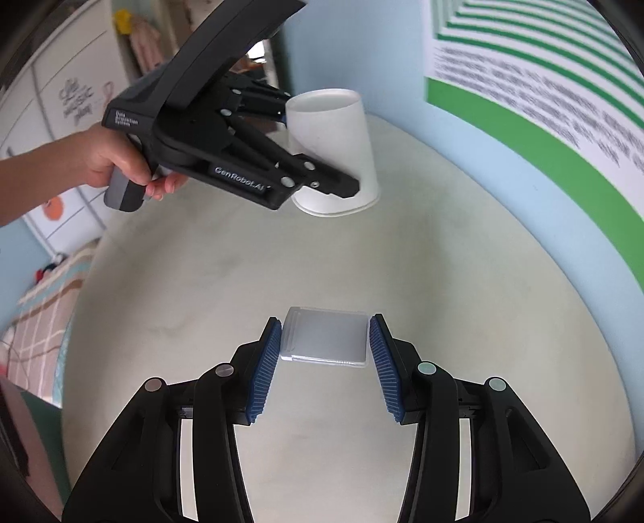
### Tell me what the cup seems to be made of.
The white cup looks like it is made of paper.

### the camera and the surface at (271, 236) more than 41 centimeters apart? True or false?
False

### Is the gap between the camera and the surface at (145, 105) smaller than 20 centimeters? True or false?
True

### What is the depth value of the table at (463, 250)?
23.9 centimeters

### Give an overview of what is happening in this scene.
A black gripper in the foreground has its blue-padded jaws on either side of a small, translucent, whitish rectangular item. Beyond it, a person's hand holds another black gripper that is grasping a white cup. The background looks like a room with light blue walls, white panels with drawings on them and a striped or checked fabric.

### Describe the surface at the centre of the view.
It is a smooth, pale cream or off-white surface with a curved edge, like a round tabletop.

